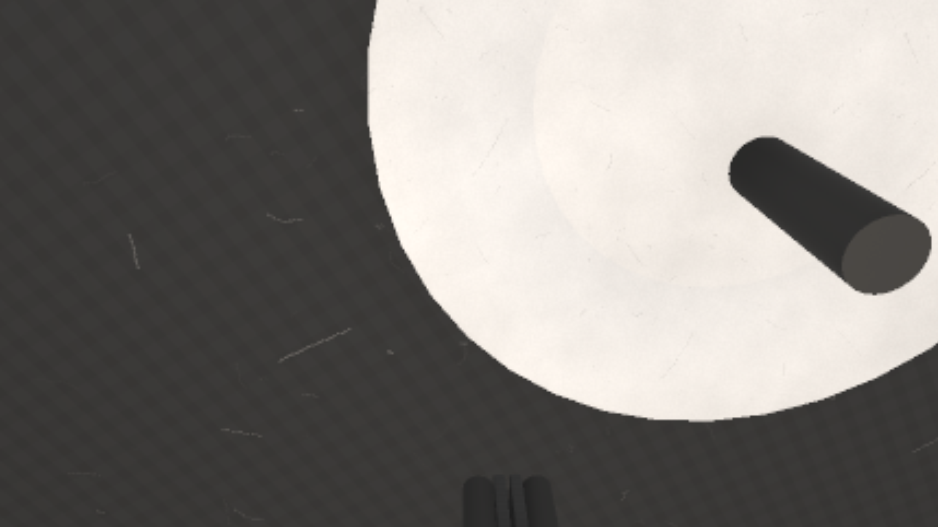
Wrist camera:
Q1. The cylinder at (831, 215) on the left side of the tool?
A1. no

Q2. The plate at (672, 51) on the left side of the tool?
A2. no

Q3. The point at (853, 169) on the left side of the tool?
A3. no

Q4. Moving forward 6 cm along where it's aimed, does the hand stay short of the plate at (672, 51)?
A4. yes

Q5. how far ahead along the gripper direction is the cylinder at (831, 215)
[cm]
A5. 5.6

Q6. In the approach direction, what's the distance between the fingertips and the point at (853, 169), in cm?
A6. 11.1

